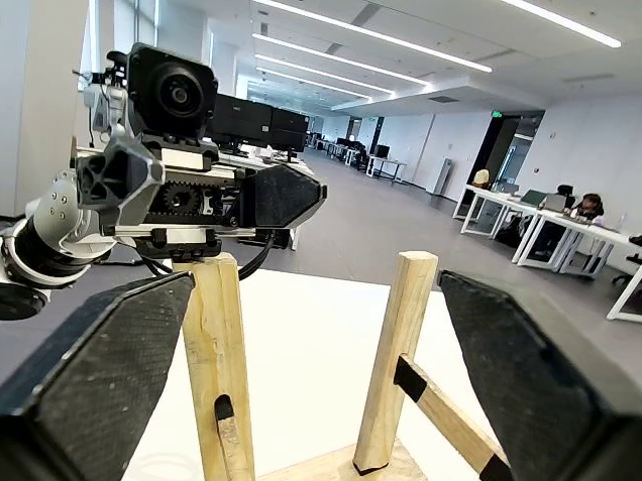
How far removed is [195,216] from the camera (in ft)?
0.627

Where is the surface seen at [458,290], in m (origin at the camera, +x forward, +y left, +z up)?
(0.083, -0.037, -0.014)

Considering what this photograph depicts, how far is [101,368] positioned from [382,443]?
27.5cm

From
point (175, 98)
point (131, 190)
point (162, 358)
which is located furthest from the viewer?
point (175, 98)

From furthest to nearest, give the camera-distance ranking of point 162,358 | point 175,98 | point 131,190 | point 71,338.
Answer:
point 175,98
point 131,190
point 162,358
point 71,338

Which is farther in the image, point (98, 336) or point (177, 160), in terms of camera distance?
point (177, 160)

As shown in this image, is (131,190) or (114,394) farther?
(131,190)

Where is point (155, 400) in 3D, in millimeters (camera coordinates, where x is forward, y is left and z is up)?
(84, 47, -46)

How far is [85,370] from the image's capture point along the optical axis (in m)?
0.062

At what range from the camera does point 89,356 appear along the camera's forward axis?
2.40 inches

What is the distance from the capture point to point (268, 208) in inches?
7.48

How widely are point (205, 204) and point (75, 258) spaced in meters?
0.182

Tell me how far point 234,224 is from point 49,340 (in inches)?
5.66

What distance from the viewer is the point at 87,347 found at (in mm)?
59

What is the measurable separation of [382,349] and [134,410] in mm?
206

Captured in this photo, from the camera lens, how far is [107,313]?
0.197 ft

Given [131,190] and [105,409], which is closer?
[105,409]

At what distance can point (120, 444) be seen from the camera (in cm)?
6.9

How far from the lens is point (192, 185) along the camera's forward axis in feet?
0.614

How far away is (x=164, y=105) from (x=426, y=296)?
0.223 metres

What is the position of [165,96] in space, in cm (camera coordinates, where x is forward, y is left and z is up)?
(19.6, 9.7, 8.9)

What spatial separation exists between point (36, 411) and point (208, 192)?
15.4cm

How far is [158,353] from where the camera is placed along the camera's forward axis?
78 mm
